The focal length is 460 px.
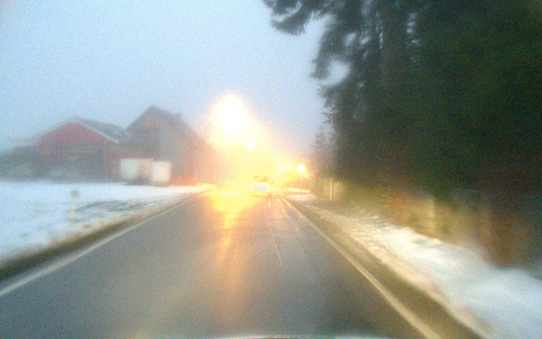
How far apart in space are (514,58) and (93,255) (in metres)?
7.36

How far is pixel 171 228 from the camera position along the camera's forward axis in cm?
1152

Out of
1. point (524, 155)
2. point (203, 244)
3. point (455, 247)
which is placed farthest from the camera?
point (203, 244)

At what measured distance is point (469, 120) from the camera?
732 cm

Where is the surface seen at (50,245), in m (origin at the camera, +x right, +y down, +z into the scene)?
(-4.04, 1.33, 8.40)

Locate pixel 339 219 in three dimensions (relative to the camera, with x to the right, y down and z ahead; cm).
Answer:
(208, 145, 1388)

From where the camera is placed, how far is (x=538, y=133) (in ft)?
21.9

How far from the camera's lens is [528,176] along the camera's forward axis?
595cm

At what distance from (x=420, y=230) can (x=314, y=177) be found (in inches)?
866

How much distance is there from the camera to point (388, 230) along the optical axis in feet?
35.5

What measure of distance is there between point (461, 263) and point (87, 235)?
7488 mm

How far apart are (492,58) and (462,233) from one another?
287cm

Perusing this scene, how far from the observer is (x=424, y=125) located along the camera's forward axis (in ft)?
31.2

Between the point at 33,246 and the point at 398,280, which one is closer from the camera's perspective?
the point at 398,280

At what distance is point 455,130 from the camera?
783cm

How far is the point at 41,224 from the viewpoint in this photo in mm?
11449

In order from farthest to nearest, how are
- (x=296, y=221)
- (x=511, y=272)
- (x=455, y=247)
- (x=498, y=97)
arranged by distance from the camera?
1. (x=296, y=221)
2. (x=455, y=247)
3. (x=498, y=97)
4. (x=511, y=272)

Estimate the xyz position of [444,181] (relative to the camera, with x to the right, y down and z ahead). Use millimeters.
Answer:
(3226, 218, 8462)

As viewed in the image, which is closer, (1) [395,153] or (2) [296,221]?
(1) [395,153]

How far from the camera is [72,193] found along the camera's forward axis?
435 inches

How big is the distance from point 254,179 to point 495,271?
2472 cm

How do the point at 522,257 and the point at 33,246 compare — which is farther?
the point at 33,246

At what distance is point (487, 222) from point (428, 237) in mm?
2372
